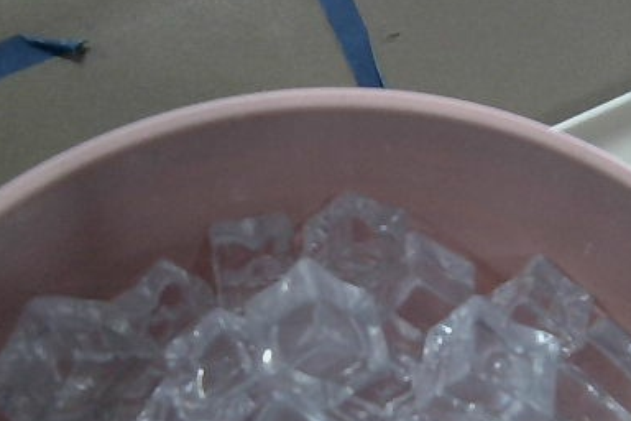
To grasp the ice near (252, 254), the gripper must open about 1.8 cm.
The camera depth at the ice near (252, 254) is 17.1 cm.
